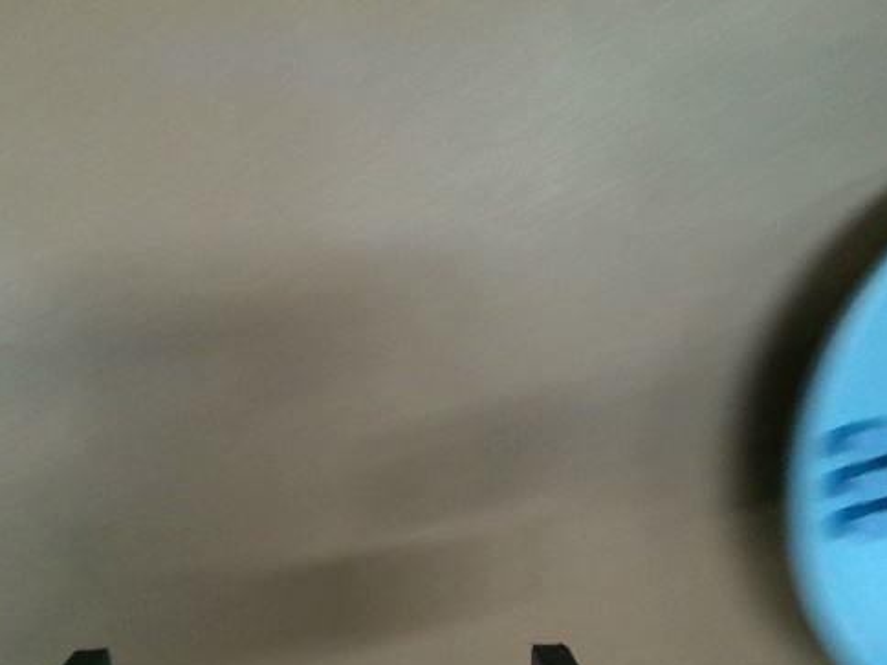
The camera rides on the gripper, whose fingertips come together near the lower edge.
The arm's lateral step to align the jaws with the blue plate at (x=869, y=497) is 16.4cm to the right.
In the wrist camera image, the vertical offset of the blue plate at (x=869, y=497) from the gripper's pointing line is 2.3cm up.
The forward offset of the blue plate at (x=869, y=497) from the gripper's fingertips along the gripper's axis is 5.3cm.
